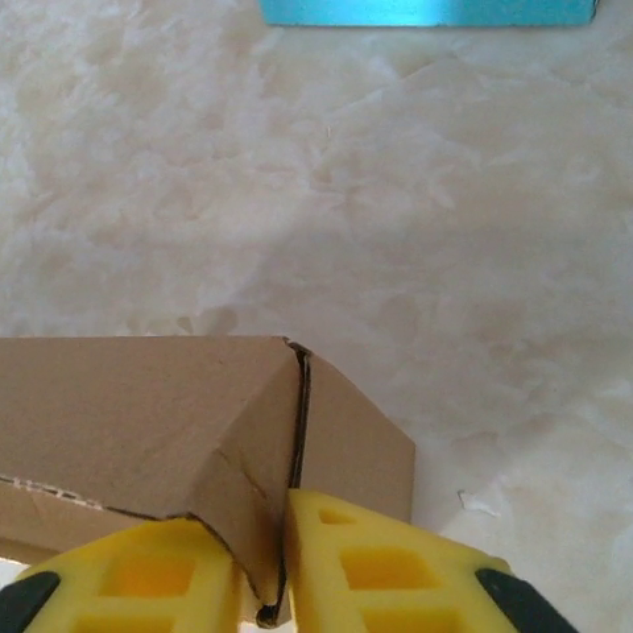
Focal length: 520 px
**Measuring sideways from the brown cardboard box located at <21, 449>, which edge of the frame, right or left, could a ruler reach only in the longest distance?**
Right.

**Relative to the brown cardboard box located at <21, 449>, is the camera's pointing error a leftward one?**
No.

